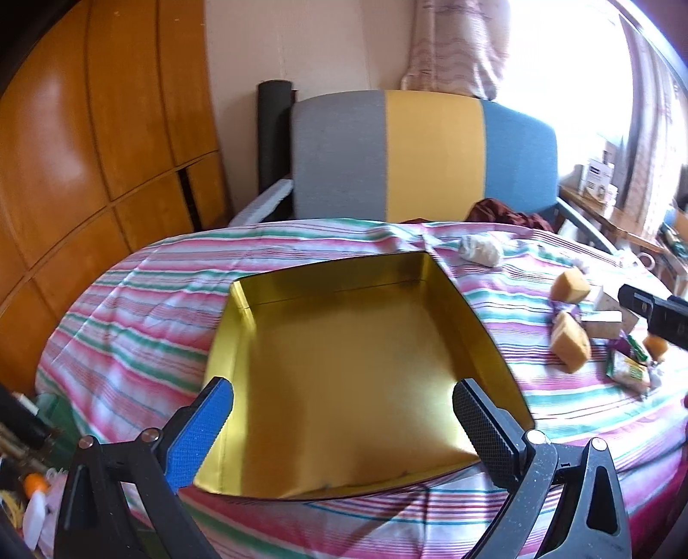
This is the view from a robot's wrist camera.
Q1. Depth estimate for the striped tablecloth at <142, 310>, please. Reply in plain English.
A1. The depth is 391 millimeters.

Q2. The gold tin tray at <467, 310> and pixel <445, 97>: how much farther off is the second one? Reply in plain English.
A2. It's 453 millimeters deeper.

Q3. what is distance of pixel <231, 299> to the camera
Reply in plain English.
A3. 324 millimeters.

